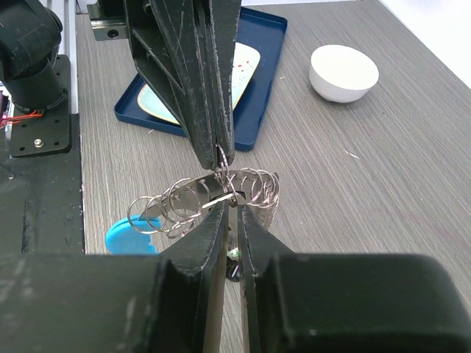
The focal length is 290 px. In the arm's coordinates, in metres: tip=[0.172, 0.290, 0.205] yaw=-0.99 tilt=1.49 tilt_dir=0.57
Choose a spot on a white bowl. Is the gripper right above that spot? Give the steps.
White bowl: at (344, 73)
Going straight down, the gripper lands at: (212, 295)
Gap right in the picture ≈ 0.205 m
Gap up in the picture ≈ 0.355 m
Picture right, in the arm's axes = (cos(yaw), sin(yaw)) = (cos(-0.99), sin(-0.99)) = (0.549, -0.836)
Picture up, in the arm's axes = (-sin(yaw), cos(yaw)) = (0.836, 0.549)
Move = gap right · picture right + gap up · picture up = 0.205 · (0.549, -0.836) + 0.355 · (0.836, 0.549) = (0.409, 0.024) m
New position = tip + move = (0.172, 0.290) + (0.409, 0.024) = (0.581, 0.314) m
Length of the move = √(0.409² + 0.024²) = 0.410 m
Lined up (within 0.02 m)? 0.410 ≥ 0.02, so no
